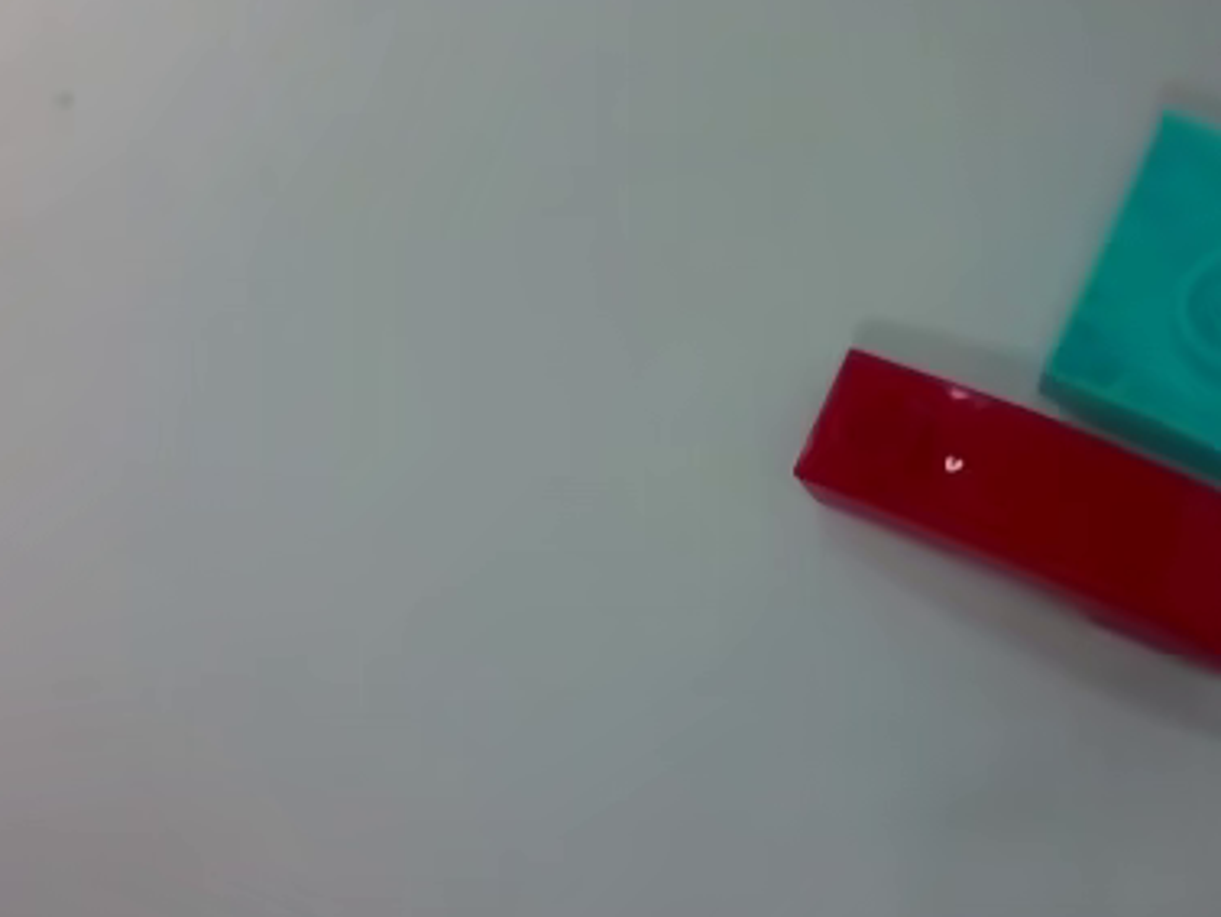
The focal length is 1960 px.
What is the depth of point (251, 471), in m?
0.214
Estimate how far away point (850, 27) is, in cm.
22.3
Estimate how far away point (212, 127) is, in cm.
22.4
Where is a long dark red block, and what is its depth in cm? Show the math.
Pixel: (1161, 555)
Endpoints: (1015, 570), (1078, 428)
Size in pixels = √((1078 − 1015)² + (570 − 428)²) = 155 px
Actual size ≈ 1.6 cm
Distance = focal length × actual size / size in pixels = 1960 × 1.6 / 155 = 20.2 cm
